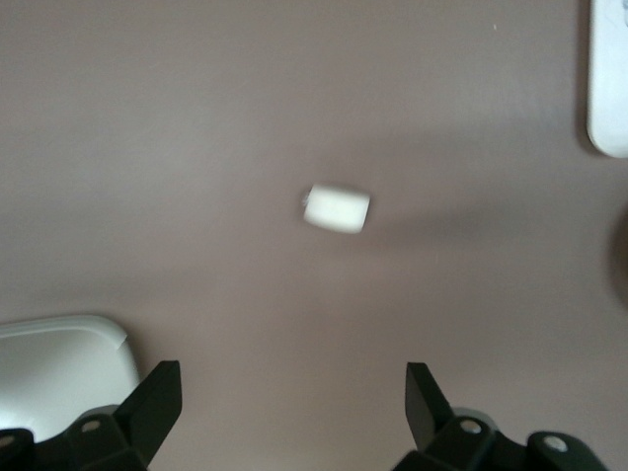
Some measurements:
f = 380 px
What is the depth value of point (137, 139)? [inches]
It's about 15.9 inches away.

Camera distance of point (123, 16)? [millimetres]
Point (123, 16) sits about 378 millimetres away.

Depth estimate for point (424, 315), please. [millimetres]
Around 448 millimetres.

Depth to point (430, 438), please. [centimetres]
Close to 11.5 centimetres.

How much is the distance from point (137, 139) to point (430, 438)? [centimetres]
Roughly 39.8 centimetres.

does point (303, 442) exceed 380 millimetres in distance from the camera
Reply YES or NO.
YES

